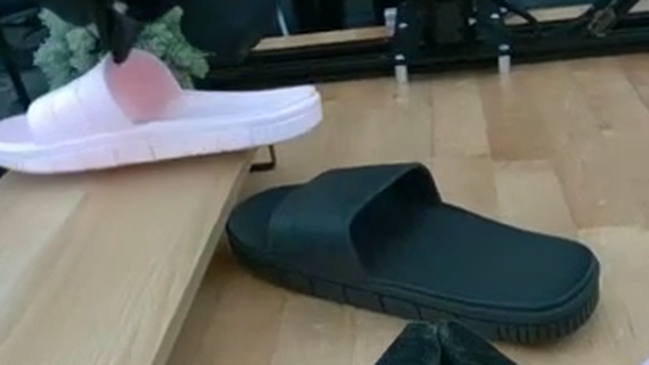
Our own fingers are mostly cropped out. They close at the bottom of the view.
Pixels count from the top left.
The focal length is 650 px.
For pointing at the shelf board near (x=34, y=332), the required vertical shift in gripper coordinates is down.
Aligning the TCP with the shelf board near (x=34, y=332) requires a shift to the left.
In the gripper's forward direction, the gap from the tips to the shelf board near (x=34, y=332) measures 208 mm.
